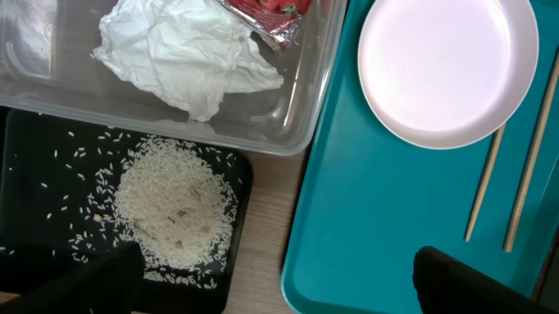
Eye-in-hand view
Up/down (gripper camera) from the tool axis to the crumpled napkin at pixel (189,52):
up
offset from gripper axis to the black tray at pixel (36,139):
left: 0.25m, down: 0.04m
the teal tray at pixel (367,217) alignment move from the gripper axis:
right: 0.10m, down: 0.13m
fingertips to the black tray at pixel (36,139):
0.33m
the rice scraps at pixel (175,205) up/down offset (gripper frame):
down: 0.11m
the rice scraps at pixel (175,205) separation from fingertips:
0.24m
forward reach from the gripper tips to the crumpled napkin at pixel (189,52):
0.20m
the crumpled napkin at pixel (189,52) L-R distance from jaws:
left: 0.08m
